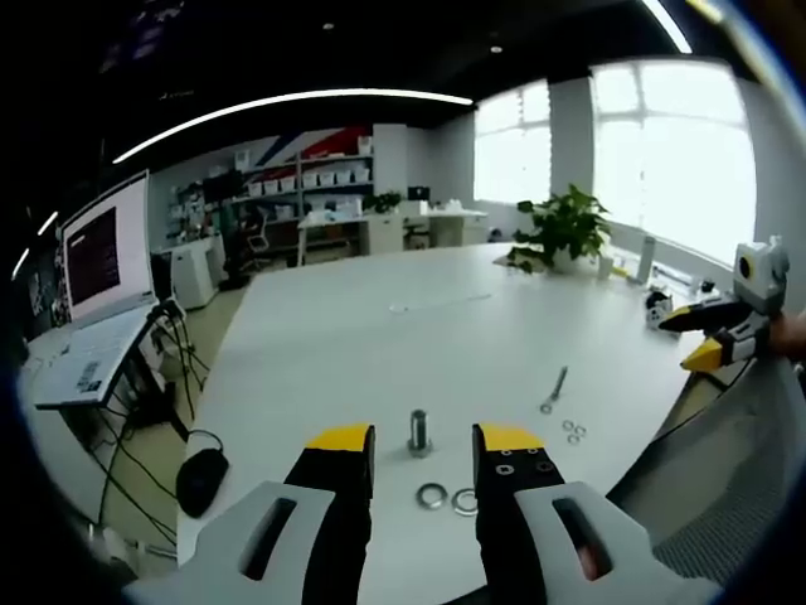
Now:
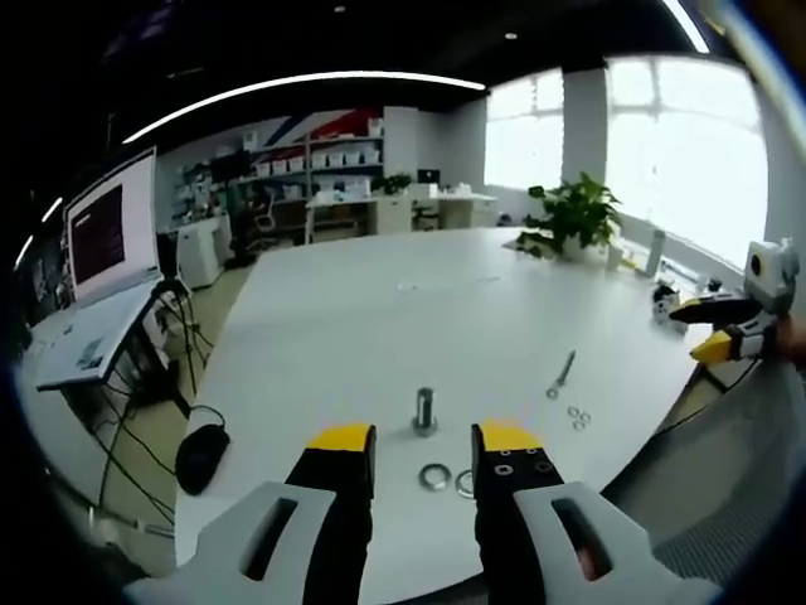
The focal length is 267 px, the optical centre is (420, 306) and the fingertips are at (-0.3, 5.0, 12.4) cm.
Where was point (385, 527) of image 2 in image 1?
[385, 542]
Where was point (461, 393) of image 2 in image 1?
[455, 412]
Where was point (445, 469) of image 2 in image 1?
[441, 489]
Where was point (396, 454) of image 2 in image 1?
[392, 473]
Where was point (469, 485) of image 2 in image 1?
[465, 503]
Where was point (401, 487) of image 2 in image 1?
[398, 505]
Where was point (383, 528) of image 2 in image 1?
[382, 543]
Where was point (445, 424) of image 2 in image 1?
[440, 443]
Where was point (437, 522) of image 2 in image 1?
[435, 539]
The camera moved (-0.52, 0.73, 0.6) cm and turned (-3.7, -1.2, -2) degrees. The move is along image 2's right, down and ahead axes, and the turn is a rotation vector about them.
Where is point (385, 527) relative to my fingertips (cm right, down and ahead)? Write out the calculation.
Match in image 1: (385, 542)
Lens distortion: too large to triangulate
Depth by eye ≈ 19.6 cm
Right of the camera ≈ -3.5 cm
Down from the camera ≈ 21.9 cm
From the fingertips = (right, down, depth) − fingertips = (-3.5, 21.9, 19.6) − (-0.3, 5.0, 12.4) = (-3.2, 16.9, 7.2) cm
If I closed now, would that point be between the fingertips? no
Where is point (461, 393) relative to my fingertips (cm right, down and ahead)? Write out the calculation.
Match in image 1: (455, 412)
Lens distortion: small
With the camera's turn undone = (455, 412) rotated by (3.7, 1.2, 2) degrees = (456, 394)
Shift in x = 456 − 461 = -5 px, too small to triangulate
Depth by eye ≈ 36.7 cm
Right of the camera ≈ 5.9 cm
Down from the camera ≈ 12.5 cm
From the fingertips = (right, down, depth) − fingertips = (5.9, 12.5, 36.7) − (-0.3, 5.0, 12.4) = (6.2, 7.5, 24.3) cm
If I closed now, would that point be between the fingertips? no
